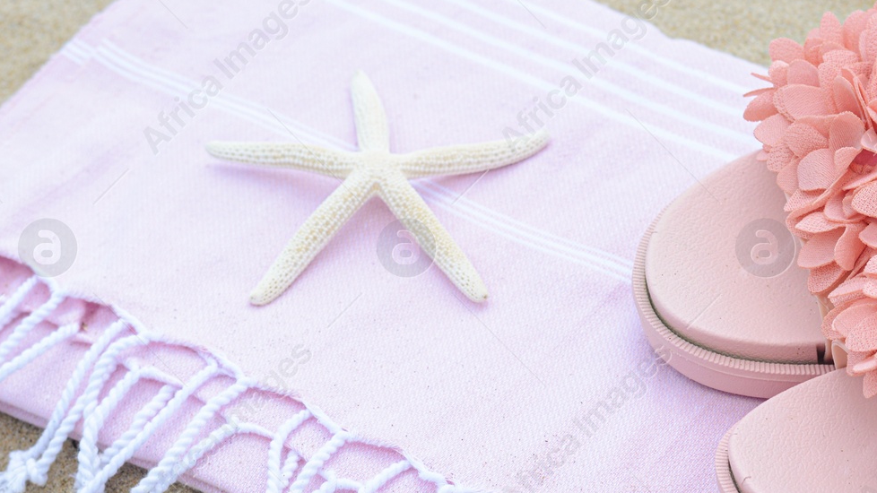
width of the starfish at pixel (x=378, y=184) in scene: 103 millimeters
